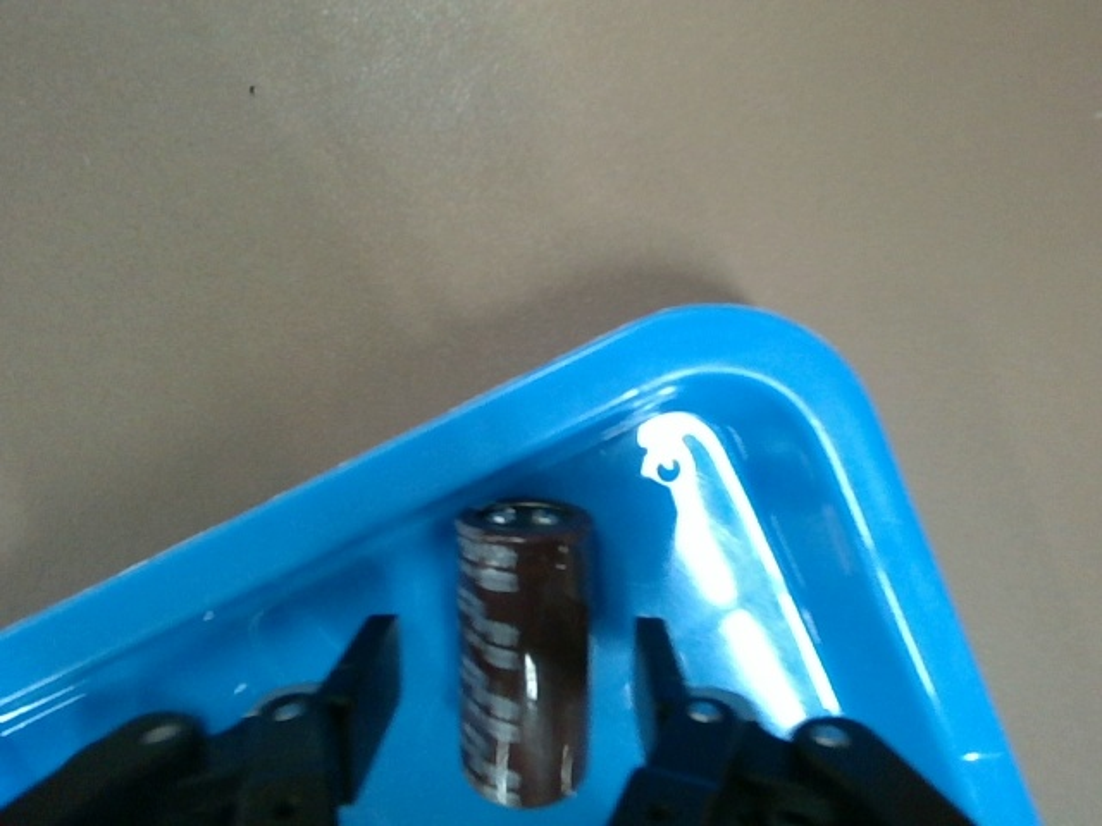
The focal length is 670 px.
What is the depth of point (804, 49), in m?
0.149
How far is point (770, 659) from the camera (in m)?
0.166
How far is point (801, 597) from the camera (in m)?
0.163
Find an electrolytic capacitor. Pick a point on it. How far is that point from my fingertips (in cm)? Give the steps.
Where the fingertips would meet: pixel (514, 672), depth ~ 16.4 cm
Electrolytic capacitor: pixel (522, 653), depth ~ 13.0 cm
Ahead = object depth - fingertip depth = 13.0 - 16.4 = -3.4 cm
Right of the fingertips ~ 0.4 cm
Down from the fingertips ~ -1.7 cm
Distance = sqrt(ahead**2 + right**2 + down**2) = sqrt((-3.4)**2 + 0.4**2 + (-1.7)**2) = 3.8 cm
